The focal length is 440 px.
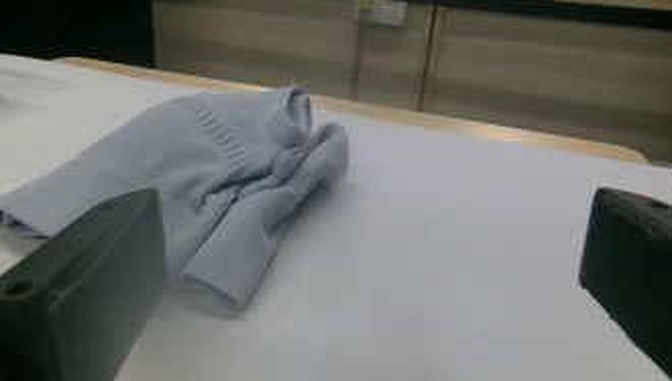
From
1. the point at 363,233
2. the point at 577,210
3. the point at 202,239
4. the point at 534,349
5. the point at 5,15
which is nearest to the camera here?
the point at 534,349

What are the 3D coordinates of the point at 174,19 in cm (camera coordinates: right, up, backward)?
(-60.4, 63.9, -162.2)

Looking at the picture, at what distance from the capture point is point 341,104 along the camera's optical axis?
0.537 m

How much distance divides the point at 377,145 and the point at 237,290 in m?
0.216

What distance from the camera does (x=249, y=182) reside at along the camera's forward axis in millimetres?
271

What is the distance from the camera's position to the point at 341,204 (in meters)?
0.306

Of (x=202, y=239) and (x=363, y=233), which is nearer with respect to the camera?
(x=202, y=239)

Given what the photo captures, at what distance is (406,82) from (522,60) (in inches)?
14.54

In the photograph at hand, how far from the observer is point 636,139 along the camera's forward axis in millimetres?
1384

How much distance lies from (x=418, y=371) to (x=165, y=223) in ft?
0.495

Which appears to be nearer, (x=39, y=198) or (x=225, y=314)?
(x=225, y=314)

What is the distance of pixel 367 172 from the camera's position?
349 mm

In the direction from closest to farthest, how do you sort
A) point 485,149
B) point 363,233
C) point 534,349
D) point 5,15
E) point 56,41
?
point 534,349 < point 363,233 < point 485,149 < point 5,15 < point 56,41

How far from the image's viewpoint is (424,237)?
27.9 cm

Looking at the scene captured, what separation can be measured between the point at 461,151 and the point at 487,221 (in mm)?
107

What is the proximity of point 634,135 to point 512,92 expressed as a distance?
1.296 feet

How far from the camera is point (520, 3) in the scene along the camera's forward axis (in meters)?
1.031

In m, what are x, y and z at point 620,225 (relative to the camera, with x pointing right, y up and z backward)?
(0.052, -0.006, -0.081)

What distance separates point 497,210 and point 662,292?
0.243 meters

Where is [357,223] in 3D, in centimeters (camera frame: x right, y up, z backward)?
(1.4, -2.1, -28.8)

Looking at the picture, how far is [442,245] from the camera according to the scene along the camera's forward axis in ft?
0.895

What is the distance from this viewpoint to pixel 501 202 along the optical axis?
0.318 m

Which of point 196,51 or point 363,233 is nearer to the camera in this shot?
point 363,233
